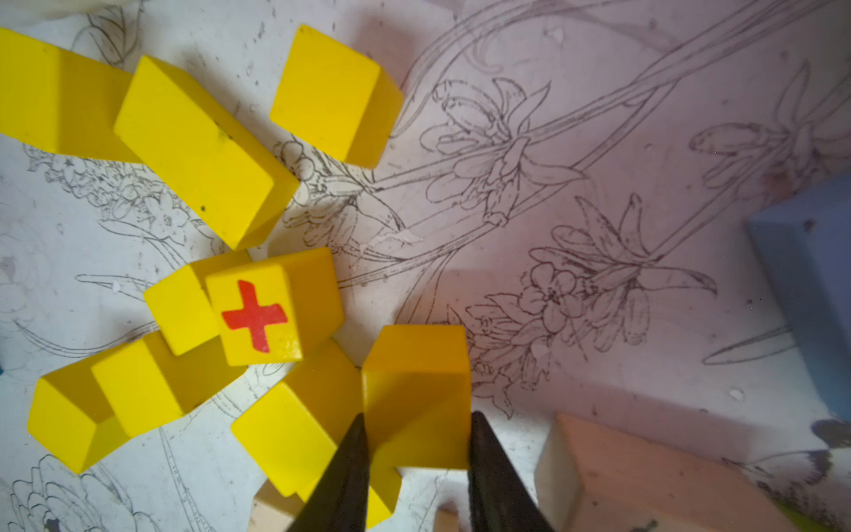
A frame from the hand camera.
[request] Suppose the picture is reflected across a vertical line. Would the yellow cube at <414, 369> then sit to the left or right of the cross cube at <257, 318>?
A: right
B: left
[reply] B
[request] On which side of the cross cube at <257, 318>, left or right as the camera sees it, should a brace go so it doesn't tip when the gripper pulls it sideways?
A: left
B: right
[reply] B
